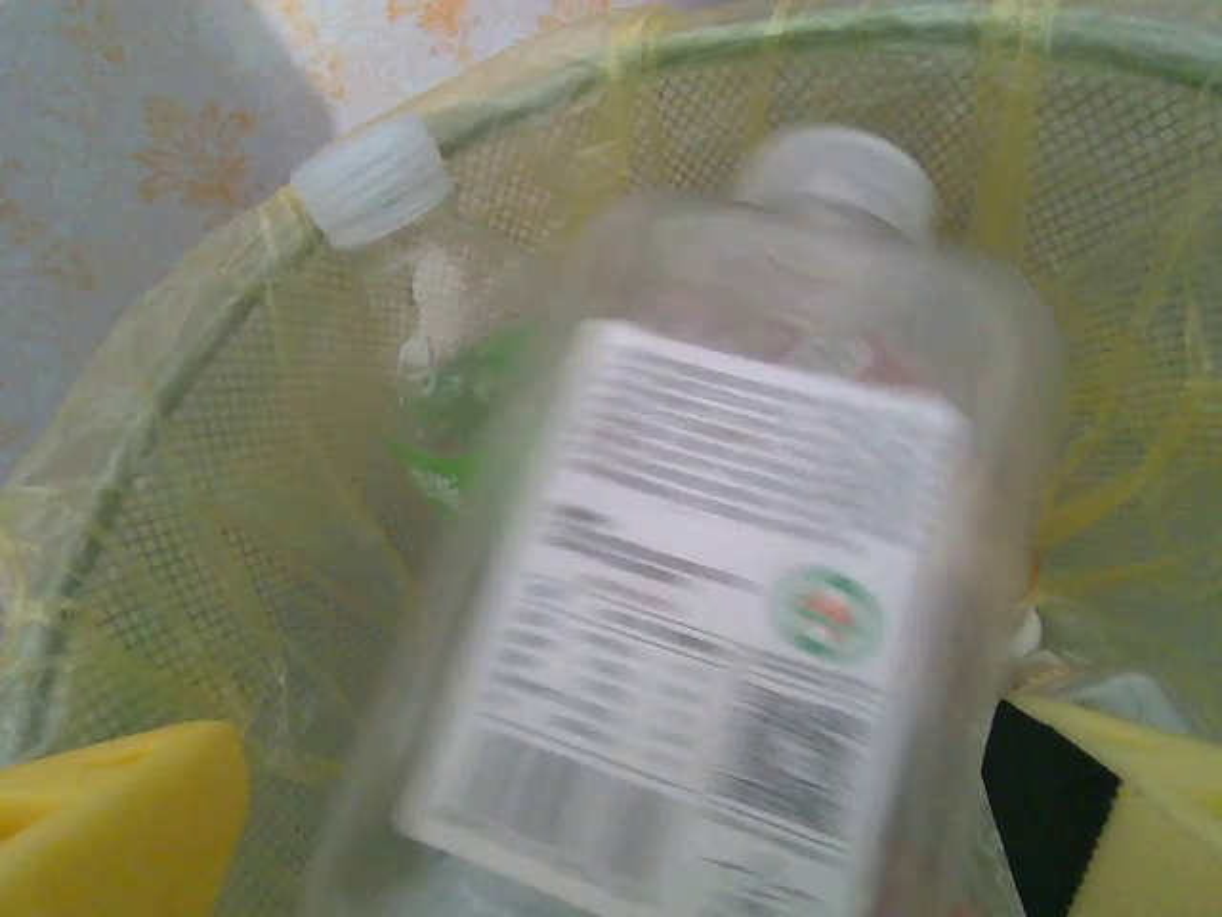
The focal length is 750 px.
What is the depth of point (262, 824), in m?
0.164
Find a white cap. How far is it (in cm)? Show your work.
Pixel: (367, 186)
Endpoints: (311, 215), (435, 148)
Size in pixels = sqrt((435 - 311)^2 + (215 - 148)^2) = 141 px
Real size: about 3.1 cm
Distance from the camera = focal length * real size / size in pixels = 750 * 3.1 / 141 = 16.5 cm
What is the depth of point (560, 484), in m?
0.121
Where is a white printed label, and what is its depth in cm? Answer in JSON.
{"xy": [621, 673], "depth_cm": 11.2}
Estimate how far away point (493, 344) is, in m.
0.170
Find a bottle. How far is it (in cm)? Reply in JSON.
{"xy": [804, 467], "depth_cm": 11.9}
